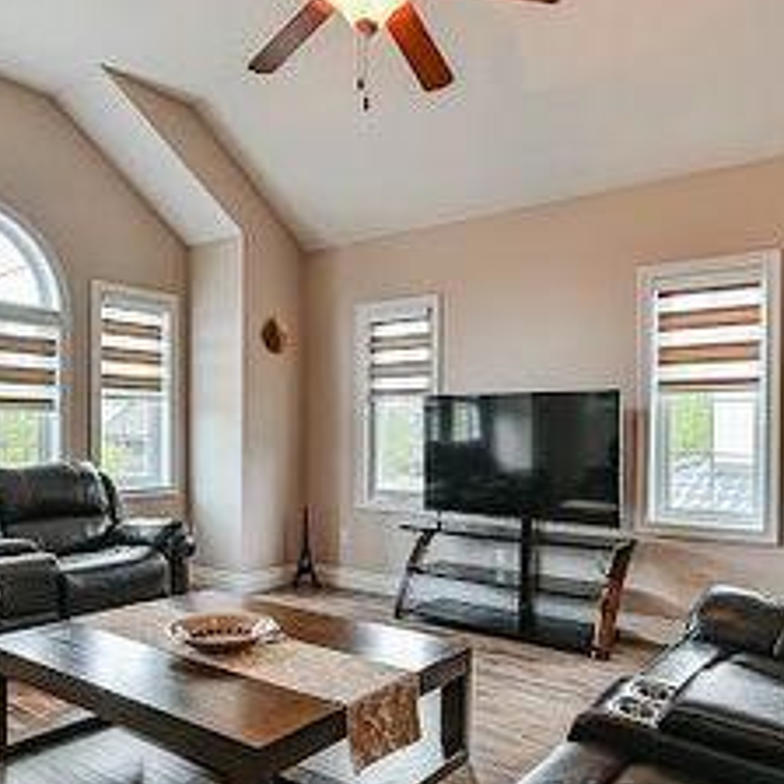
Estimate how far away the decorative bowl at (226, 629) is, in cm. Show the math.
Edge pixels: (169, 633), (281, 633)
Physical span ~ 38.9 cm
Apparent span = 281 - 169 = 112 px
Focal length ~ 790 px
Depth = focal length * physical span / apparent span = 790 * 38.9 / 112 = 274.4 cm
